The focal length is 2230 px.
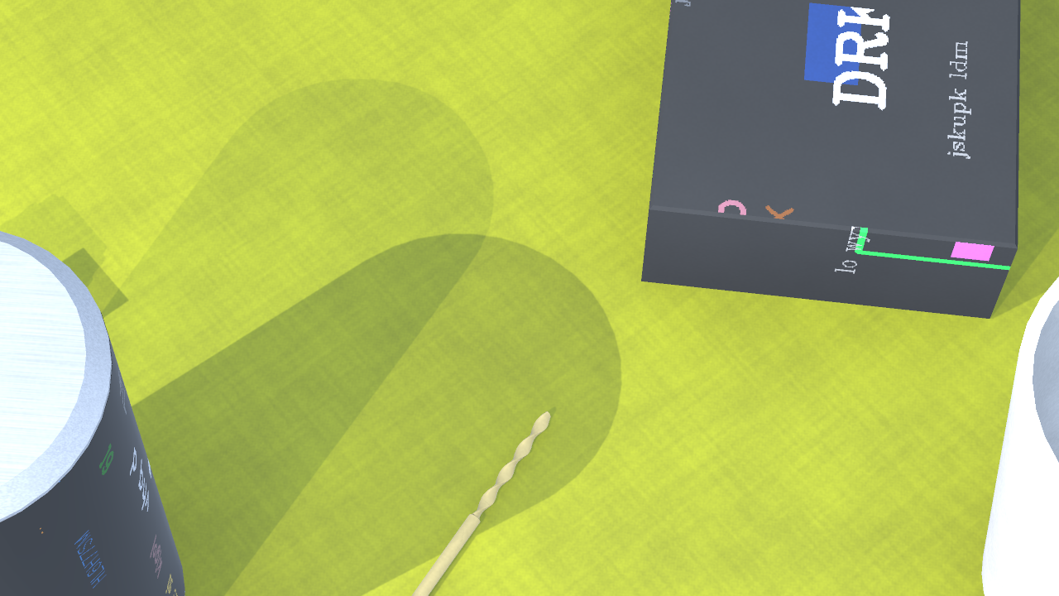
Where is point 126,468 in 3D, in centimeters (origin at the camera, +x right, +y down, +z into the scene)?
(-7.9, 3.3, 43.8)

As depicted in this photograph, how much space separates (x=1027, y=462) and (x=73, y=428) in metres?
0.186

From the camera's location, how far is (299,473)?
537 mm

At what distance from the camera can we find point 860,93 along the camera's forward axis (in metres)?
0.550

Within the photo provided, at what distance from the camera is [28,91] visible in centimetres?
59.1

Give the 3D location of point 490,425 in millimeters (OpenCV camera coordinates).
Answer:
(-10, 31, 544)

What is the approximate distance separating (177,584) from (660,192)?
0.146 meters

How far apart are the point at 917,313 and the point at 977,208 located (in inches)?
1.51

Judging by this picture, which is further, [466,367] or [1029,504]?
[466,367]

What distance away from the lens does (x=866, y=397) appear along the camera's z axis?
21.62 inches

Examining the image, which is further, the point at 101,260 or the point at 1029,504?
the point at 101,260

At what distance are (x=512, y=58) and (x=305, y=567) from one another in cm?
15.4

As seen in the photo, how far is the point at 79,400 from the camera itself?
1.346 ft

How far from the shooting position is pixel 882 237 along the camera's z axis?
53.2cm

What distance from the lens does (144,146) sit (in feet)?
1.911

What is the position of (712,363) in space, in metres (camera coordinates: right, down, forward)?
(0.045, 0.016, 0.553)

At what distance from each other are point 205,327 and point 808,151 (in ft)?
0.509

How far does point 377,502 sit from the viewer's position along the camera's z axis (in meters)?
0.534

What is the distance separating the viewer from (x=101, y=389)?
414 mm

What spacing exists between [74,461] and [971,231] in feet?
0.752
